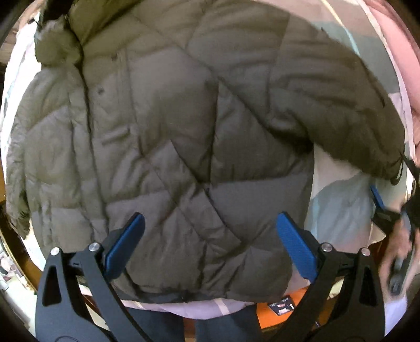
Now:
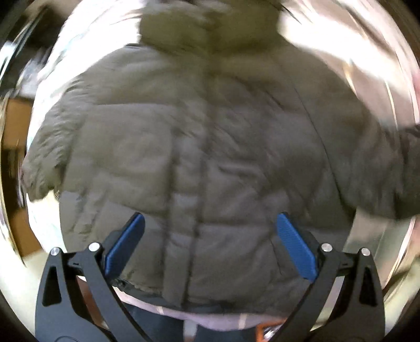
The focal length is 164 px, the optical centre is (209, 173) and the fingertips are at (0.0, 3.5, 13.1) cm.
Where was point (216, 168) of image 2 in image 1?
[99, 143]
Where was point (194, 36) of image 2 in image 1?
[62, 43]
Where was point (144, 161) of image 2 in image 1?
[57, 162]
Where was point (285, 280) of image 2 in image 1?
[225, 257]
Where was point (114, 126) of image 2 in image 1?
[38, 144]
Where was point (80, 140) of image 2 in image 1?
[26, 166]
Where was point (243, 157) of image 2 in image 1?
[116, 122]
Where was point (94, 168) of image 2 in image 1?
[37, 184]
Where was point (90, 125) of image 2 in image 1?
[27, 151]
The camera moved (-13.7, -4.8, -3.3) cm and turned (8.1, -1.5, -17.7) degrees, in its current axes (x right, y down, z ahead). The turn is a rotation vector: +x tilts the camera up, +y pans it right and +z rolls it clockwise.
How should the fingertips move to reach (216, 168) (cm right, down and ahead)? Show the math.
Match in image 1: (99, 143)
Lens distortion: too large to triangulate
Estimated depth: about 22.1 cm
Right of the camera = (x - centre x) * depth / focal length = (216 - 209) * 22.1 / 164 = 0.9 cm
Down from the camera = (y - centre y) * depth / focal length = (168 - 173) * 22.1 / 164 = -0.7 cm
From the fingertips = (right, down, depth) - fingertips = (0.9, -0.7, 22.1) - (0.0, 3.5, 13.1) = (0.9, -4.2, 9.0) cm
Between the fingers? no
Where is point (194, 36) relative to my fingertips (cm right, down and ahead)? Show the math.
Match in image 1: (62, 43)
Lens distortion: too large to triangulate
Estimated depth: about 18.7 cm
Right of the camera: about -2.3 cm
Down from the camera: about -21.4 cm
From the fingertips = (right, down, depth) - fingertips = (-2.3, -21.4, 18.7) - (0.0, 3.5, 13.1) = (-2.3, -24.9, 5.6) cm
Between the fingers? no
